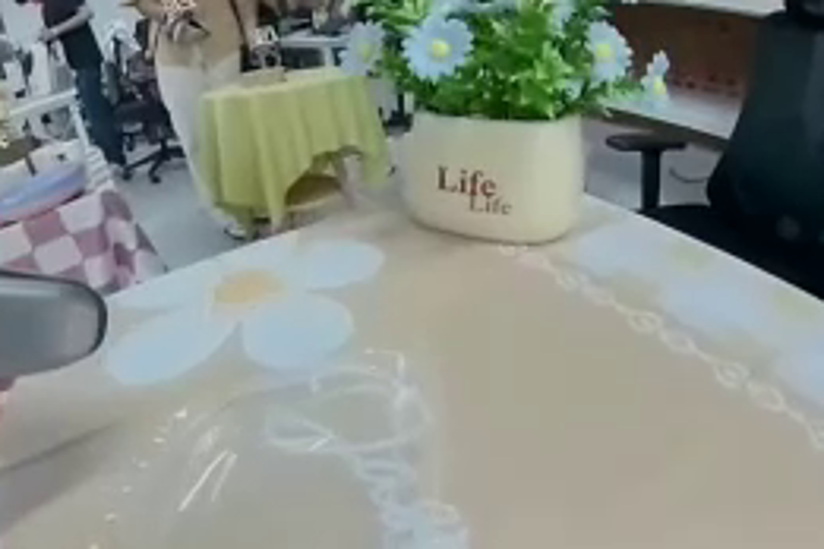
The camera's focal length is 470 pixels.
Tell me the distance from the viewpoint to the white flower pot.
28.2 cm.

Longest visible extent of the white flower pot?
around 11.8 cm

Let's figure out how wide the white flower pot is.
About 7.1 cm across.

